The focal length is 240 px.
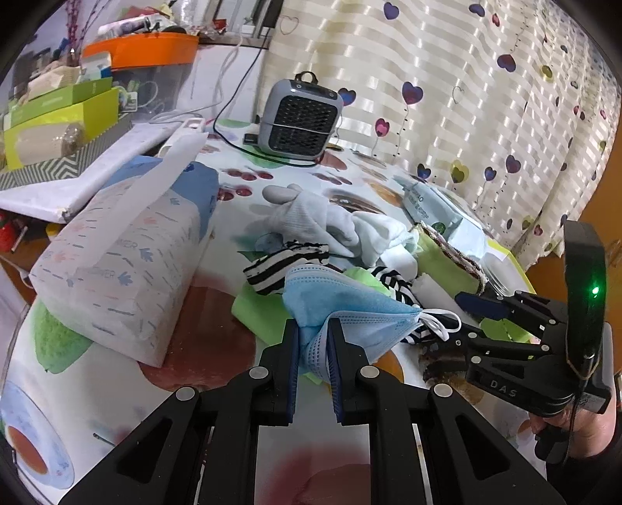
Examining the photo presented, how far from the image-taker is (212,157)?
0.306 metres

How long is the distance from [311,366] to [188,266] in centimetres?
9.7

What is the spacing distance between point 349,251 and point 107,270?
18.7 cm

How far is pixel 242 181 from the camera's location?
27.9 centimetres

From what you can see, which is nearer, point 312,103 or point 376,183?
point 312,103

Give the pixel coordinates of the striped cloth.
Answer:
(283, 264)

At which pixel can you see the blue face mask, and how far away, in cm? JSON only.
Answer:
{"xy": [350, 306], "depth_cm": 12.5}

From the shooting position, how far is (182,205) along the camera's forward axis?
0.419ft

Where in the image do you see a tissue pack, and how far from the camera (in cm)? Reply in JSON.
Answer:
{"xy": [128, 253], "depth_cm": 8.6}

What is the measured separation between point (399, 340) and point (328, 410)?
2.49 inches

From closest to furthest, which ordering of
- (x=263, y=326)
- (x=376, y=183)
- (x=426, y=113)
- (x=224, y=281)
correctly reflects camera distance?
(x=263, y=326)
(x=224, y=281)
(x=376, y=183)
(x=426, y=113)

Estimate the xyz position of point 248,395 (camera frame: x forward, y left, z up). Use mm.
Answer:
(66, 19, -42)

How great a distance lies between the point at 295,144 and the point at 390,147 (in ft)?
1.171

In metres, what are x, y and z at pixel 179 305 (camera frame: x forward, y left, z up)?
(0.137, 0.084, -0.027)

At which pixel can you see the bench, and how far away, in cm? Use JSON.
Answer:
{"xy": [202, 333], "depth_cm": 14.2}

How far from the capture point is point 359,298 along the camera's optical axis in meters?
0.126

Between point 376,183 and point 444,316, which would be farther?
point 376,183

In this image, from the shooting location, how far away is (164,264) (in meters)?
0.105

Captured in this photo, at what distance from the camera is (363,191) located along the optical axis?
369 millimetres

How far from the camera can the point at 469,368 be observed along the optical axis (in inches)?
4.65

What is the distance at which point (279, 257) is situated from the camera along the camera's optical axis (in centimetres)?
14.9
